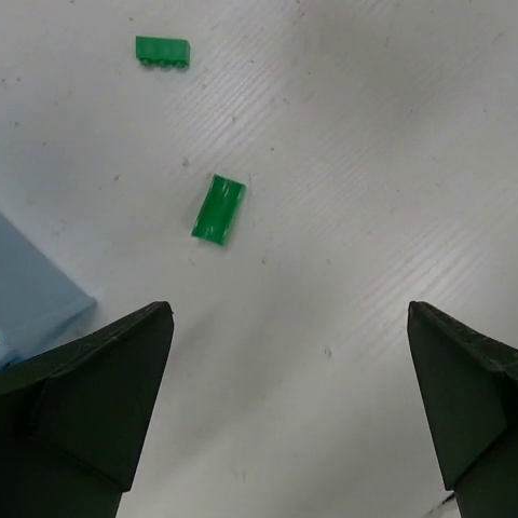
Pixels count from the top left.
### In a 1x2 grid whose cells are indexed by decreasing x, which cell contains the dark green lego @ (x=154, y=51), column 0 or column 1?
column 1

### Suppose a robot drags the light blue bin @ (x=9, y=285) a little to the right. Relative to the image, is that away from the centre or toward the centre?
toward the centre

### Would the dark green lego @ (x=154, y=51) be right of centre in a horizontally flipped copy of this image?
yes

